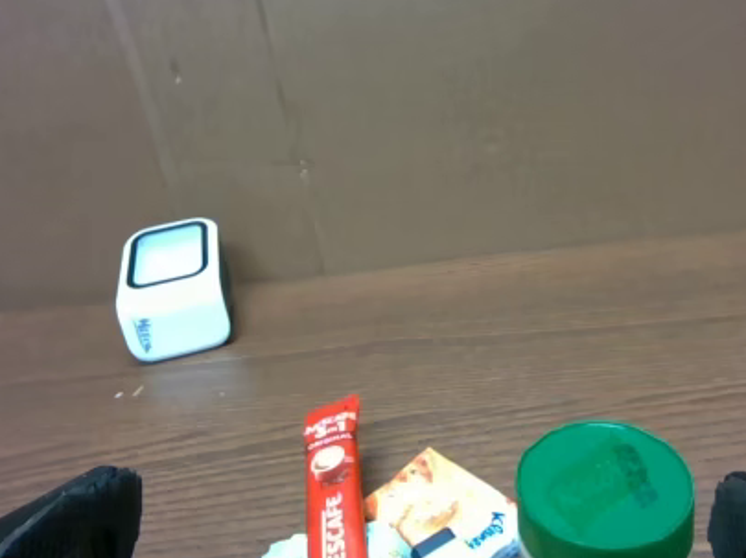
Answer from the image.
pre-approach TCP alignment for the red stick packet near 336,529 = Left: 42 mm / down: 143 mm.
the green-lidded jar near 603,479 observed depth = 220 mm.
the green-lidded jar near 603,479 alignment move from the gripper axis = Right: 64 mm / down: 87 mm.
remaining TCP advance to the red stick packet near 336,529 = 127 mm.
